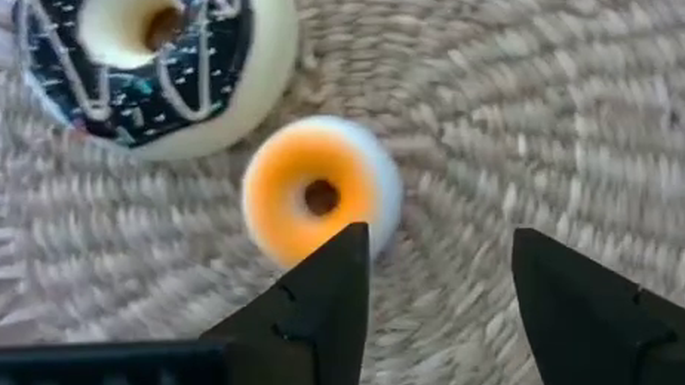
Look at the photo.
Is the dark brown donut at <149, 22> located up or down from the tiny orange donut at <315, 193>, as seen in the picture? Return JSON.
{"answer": "up"}
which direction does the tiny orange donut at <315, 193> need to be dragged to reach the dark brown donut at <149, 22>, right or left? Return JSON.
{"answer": "left"}
